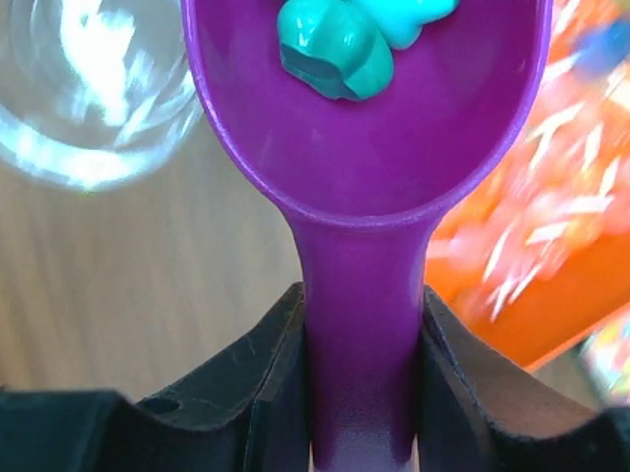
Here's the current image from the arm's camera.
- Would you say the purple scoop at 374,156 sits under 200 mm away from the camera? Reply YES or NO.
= YES.
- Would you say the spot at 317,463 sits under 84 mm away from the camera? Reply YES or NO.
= NO.
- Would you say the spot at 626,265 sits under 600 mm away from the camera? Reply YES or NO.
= YES.
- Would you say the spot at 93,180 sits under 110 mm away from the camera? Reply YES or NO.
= NO.
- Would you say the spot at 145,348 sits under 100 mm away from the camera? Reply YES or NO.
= NO.
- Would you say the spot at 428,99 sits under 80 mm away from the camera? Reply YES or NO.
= NO.
